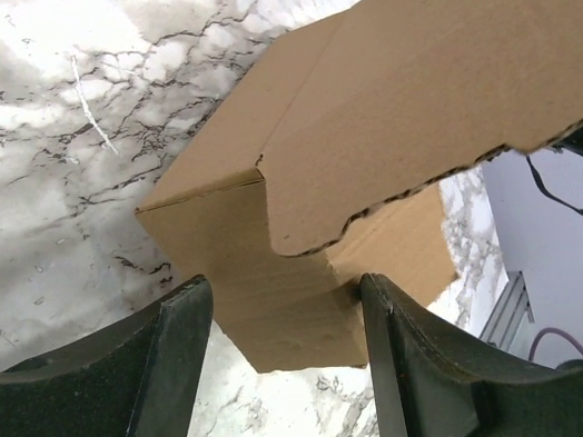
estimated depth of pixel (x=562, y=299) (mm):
669
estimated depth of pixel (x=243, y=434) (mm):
221
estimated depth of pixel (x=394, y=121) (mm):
95
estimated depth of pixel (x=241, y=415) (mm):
223
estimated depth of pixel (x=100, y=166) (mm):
188
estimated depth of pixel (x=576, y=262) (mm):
643
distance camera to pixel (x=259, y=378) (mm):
236
